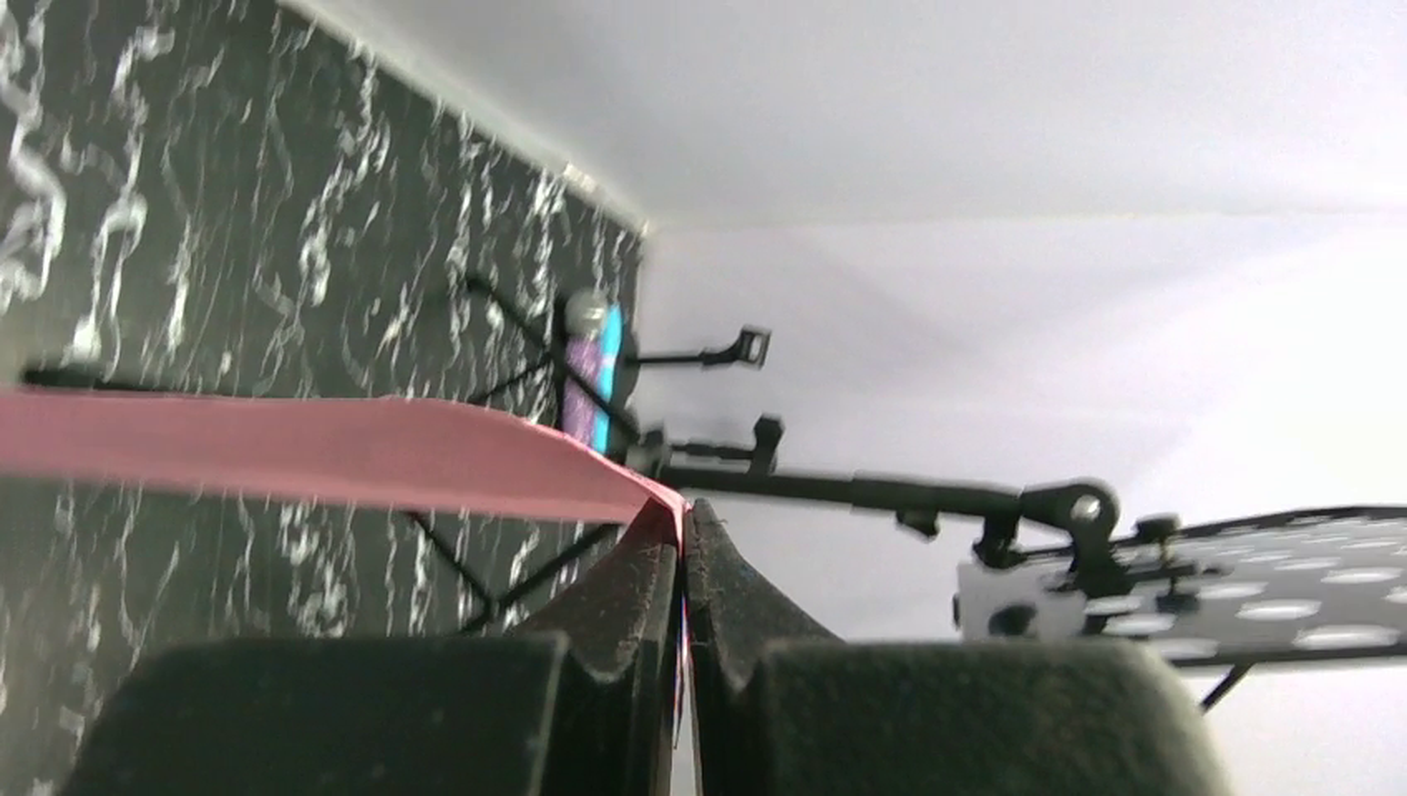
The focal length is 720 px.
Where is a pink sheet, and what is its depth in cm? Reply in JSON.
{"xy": [316, 450], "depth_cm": 16.8}
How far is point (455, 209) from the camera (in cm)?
66.4
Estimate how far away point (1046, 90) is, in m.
0.615
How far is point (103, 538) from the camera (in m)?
0.401
